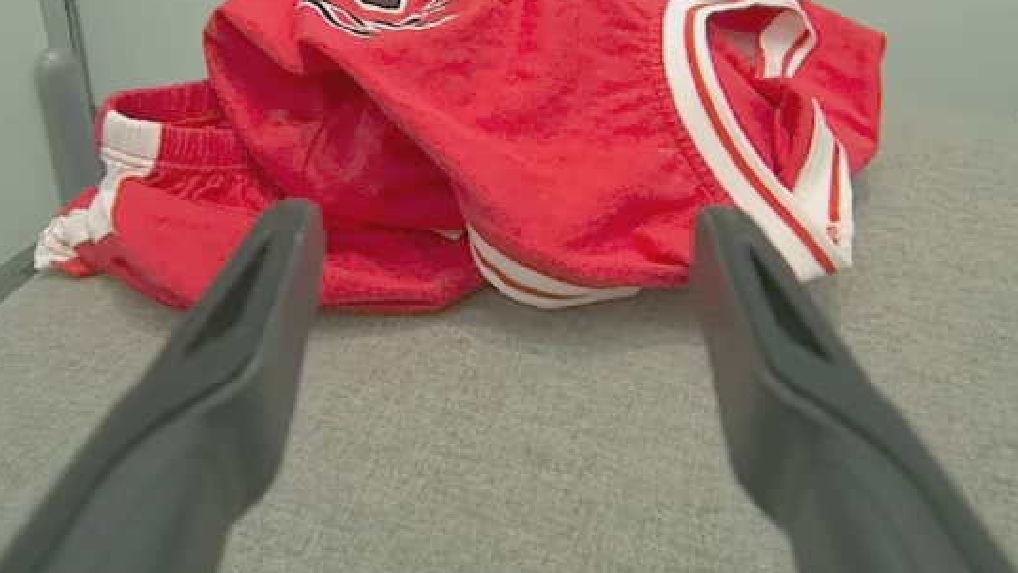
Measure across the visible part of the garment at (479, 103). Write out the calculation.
Physical size ~ 26.9 cm
Edges: (208, 79), (875, 138)
Size in the image = sqrt((875 - 208)**2 + (138 - 79)**2) = 670 px
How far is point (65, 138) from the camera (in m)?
0.840
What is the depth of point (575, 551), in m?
0.245
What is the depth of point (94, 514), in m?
0.067
